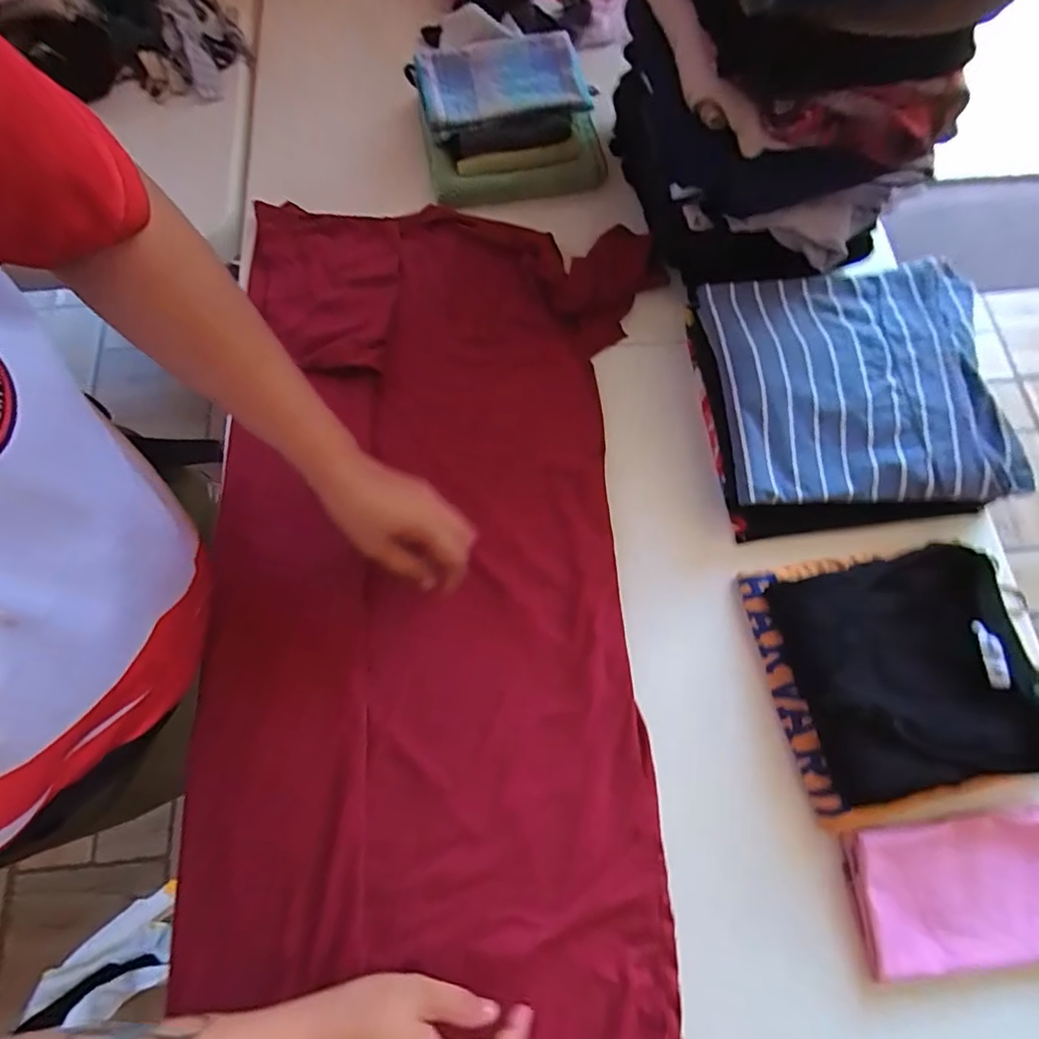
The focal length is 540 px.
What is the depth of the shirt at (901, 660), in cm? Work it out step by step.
Edges: (811, 722), (1038, 670)
Physical size ≈ 19.0 cm
Size in pixels = √((1038 − 811)² + (722 − 670)²) = 233 px
Distance from the camera = focal length × physical size ÷ size in pixels = 540 × 19.0 ÷ 233 = 44.0 cm
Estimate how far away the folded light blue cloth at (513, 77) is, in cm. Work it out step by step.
Edges: (419, 94), (582, 69)
Physical size ≈ 18.8 cm
Size in pixels = √((582 − 419)² + (94 − 69)²) = 165 px
Distance from the camera = focal length × physical size ÷ size in pixels = 540 × 18.8 ÷ 165 = 61.5 cm
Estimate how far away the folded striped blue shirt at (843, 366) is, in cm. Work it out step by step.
Edges: (729, 456), (1027, 458)
Physical size ≈ 28.2 cm
Size in pixels = √((1027 − 729)² + (458 − 456)²) = 298 px
Distance from the camera = focal length × physical size ÷ size in pixels = 540 × 28.2 ÷ 298 = 51.1 cm
